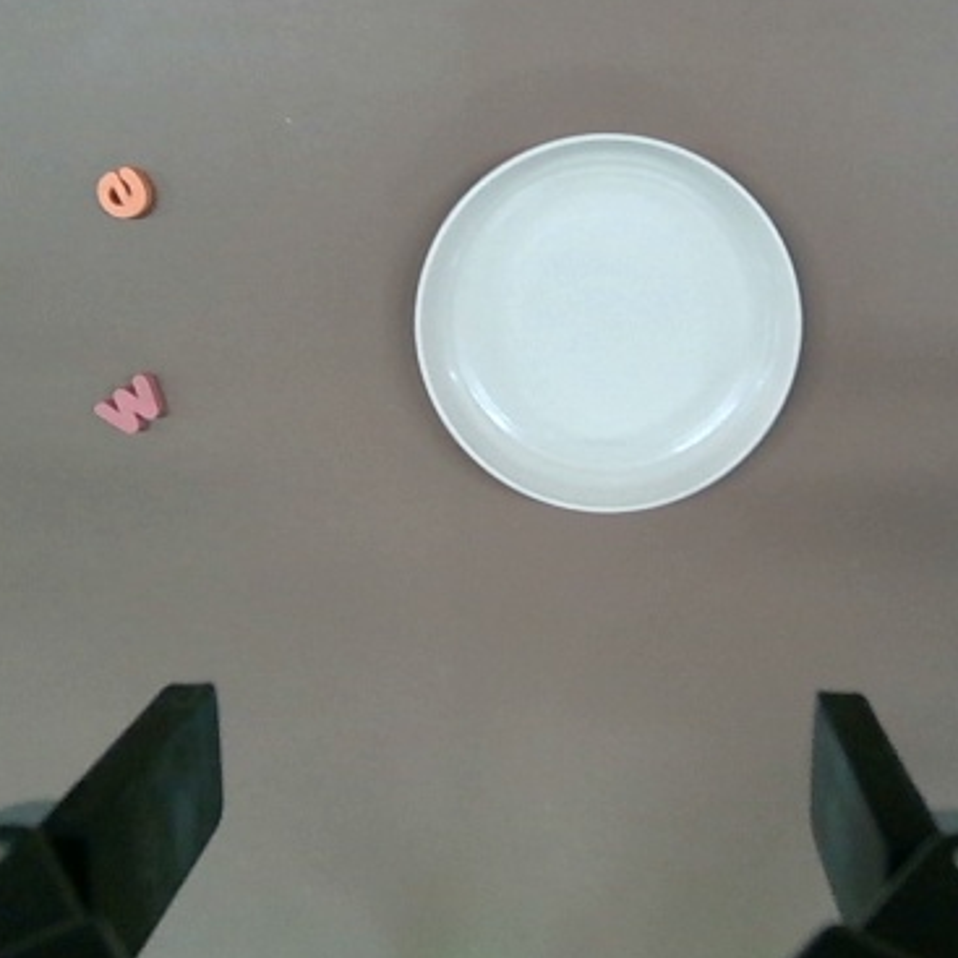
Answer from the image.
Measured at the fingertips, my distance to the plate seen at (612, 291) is 38.1 cm.
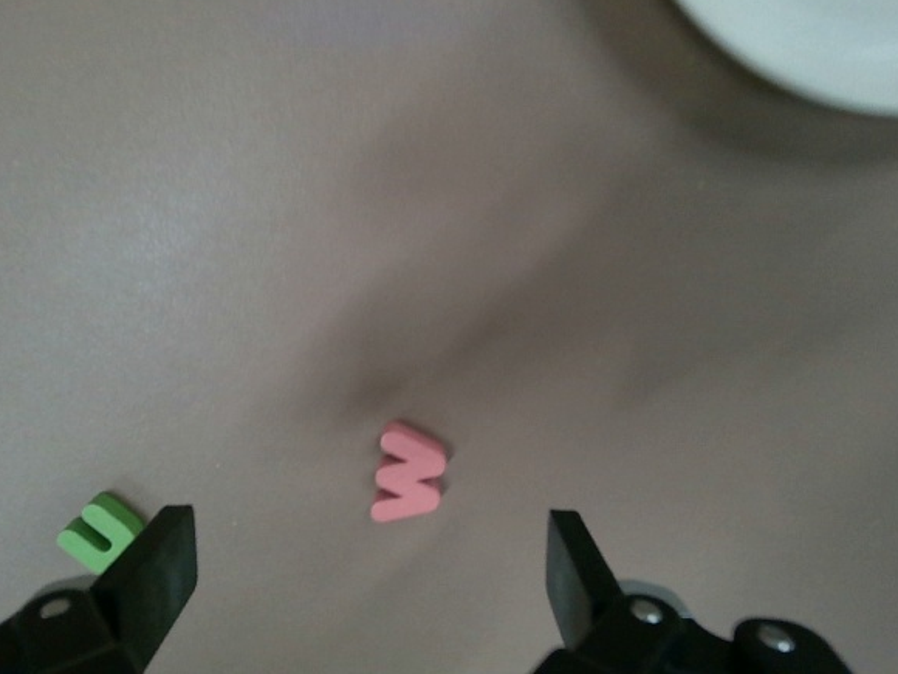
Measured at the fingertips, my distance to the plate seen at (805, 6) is 19.8 cm.
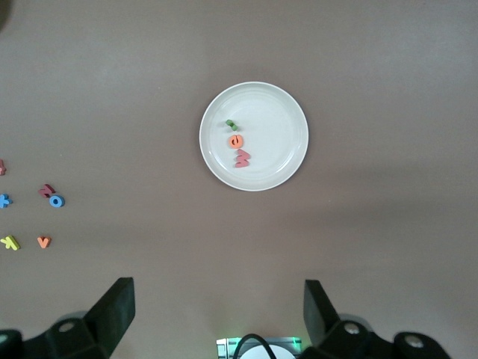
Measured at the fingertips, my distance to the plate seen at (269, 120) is 41.4 cm.
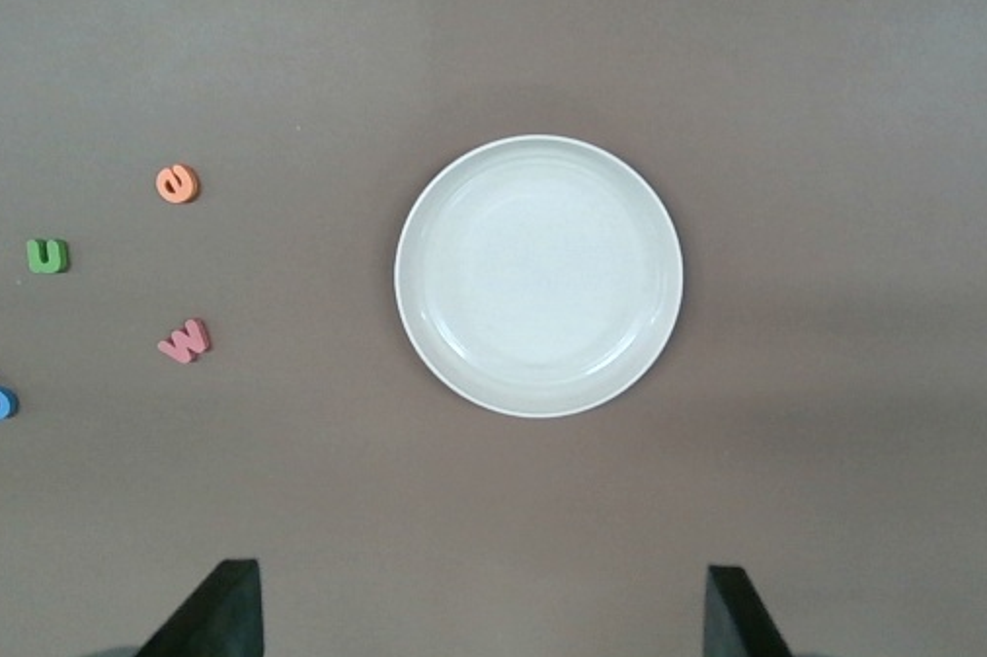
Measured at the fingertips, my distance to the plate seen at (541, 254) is 38.4 cm.
